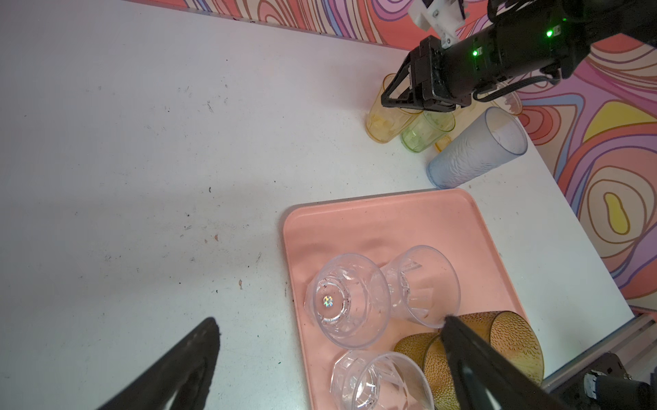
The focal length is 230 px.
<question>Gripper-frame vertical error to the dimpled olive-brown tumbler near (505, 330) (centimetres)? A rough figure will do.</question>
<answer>15 centimetres down.</answer>
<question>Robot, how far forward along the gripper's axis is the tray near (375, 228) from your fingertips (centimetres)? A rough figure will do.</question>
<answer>About 25 centimetres.</answer>
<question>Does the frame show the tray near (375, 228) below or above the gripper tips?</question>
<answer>Above.</answer>
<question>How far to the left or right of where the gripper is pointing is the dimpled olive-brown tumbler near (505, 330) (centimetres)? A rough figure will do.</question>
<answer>20 centimetres right.</answer>
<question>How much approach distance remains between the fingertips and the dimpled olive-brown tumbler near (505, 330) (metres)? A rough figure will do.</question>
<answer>About 0.11 metres.</answer>
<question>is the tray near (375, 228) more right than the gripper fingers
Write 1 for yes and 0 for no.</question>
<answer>1</answer>
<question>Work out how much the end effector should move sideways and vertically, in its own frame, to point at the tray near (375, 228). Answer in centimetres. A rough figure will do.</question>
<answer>7 centimetres right, then 11 centimetres down.</answer>
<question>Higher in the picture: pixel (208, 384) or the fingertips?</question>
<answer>The fingertips.</answer>
